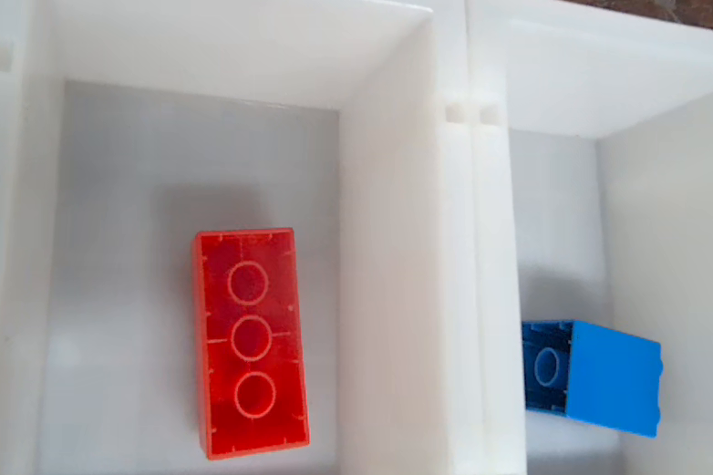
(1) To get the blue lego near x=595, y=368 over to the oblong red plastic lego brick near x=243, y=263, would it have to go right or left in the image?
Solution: left
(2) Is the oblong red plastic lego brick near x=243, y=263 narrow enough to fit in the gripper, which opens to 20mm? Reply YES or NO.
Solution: NO
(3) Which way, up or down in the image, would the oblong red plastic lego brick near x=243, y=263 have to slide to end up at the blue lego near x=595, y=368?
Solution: down
